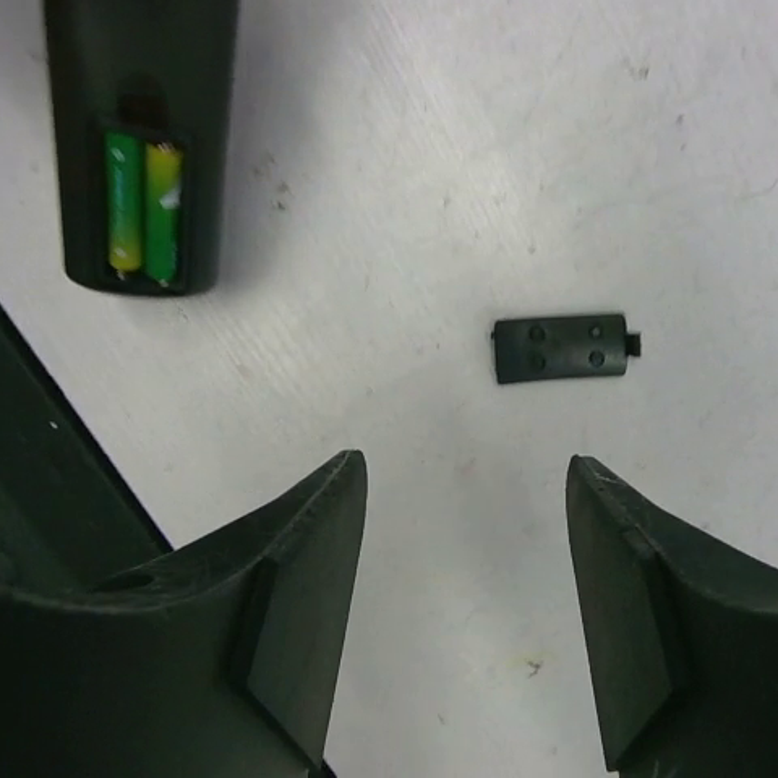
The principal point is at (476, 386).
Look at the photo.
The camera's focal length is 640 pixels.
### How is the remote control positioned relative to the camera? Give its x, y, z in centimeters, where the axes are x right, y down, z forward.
(-9.5, -8.6, 17.8)

